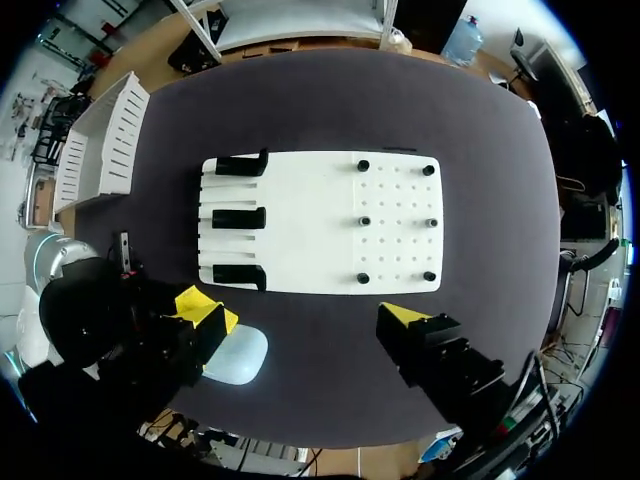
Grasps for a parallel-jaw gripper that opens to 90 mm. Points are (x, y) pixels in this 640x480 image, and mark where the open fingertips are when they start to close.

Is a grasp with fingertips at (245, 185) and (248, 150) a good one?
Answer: Yes

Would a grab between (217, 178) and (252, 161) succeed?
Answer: No

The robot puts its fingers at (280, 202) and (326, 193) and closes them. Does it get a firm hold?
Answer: No

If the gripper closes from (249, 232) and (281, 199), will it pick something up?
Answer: Yes

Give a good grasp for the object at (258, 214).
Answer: [[253, 219], [283, 219]]

